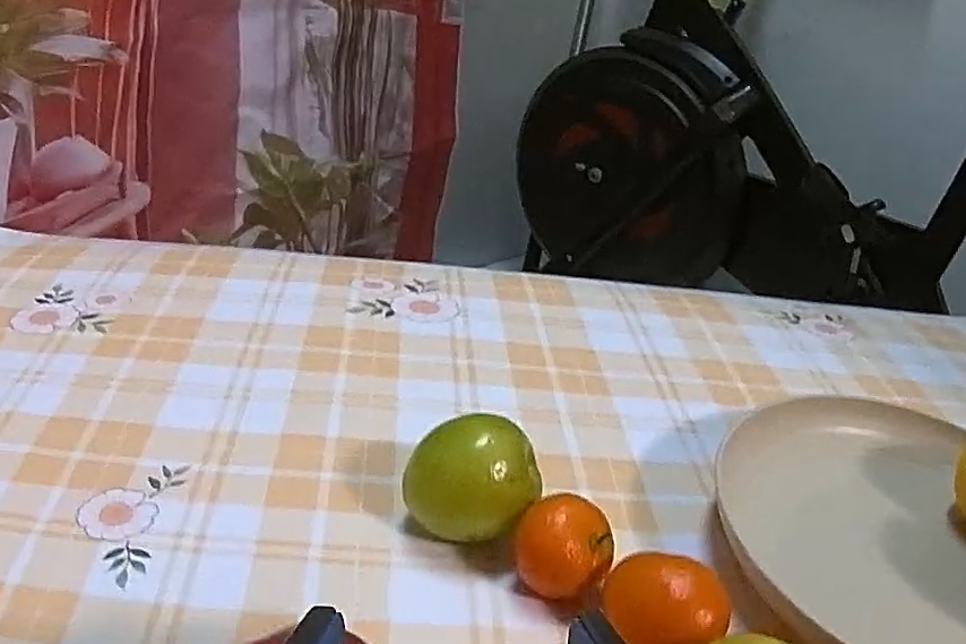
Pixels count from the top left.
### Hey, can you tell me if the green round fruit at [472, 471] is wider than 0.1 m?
No.

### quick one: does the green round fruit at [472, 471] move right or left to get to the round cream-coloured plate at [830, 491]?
Right.

